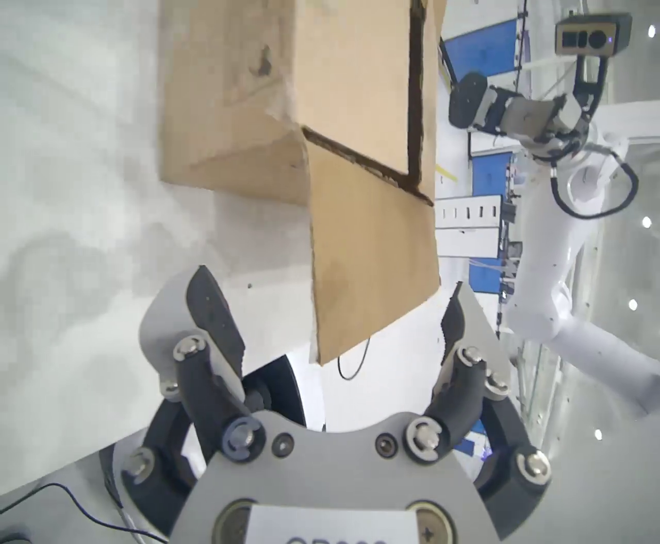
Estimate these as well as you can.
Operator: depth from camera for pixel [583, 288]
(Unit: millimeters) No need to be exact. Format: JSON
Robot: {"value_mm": 5289}
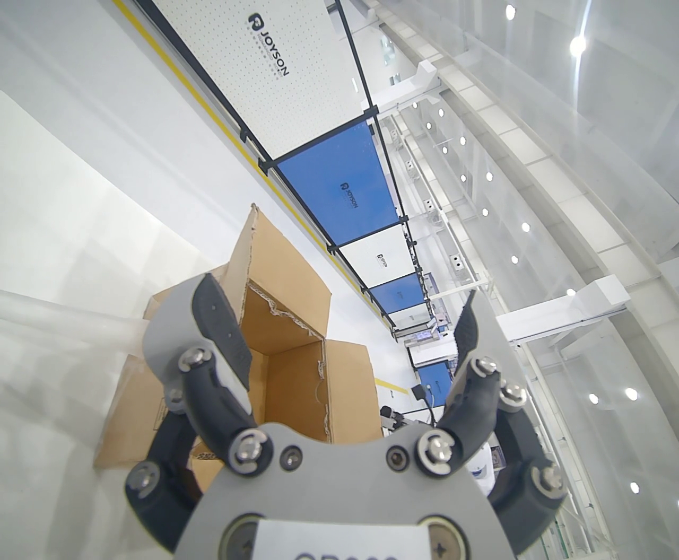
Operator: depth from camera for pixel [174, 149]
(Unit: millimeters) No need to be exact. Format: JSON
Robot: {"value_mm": 1314}
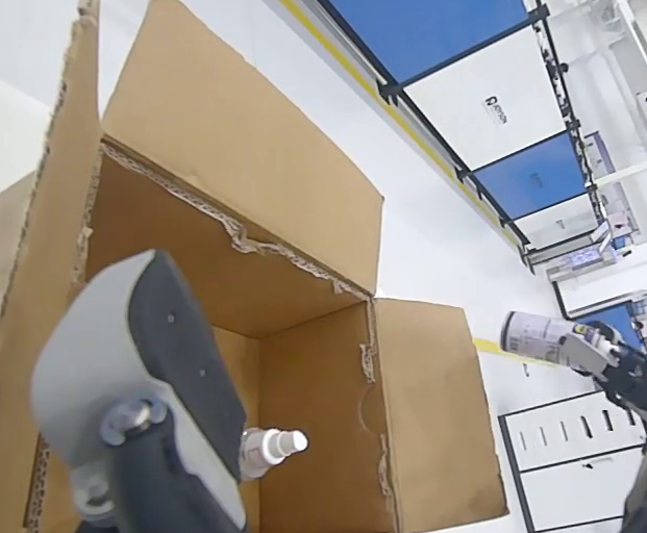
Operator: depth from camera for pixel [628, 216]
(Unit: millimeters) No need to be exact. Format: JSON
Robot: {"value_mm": 5099}
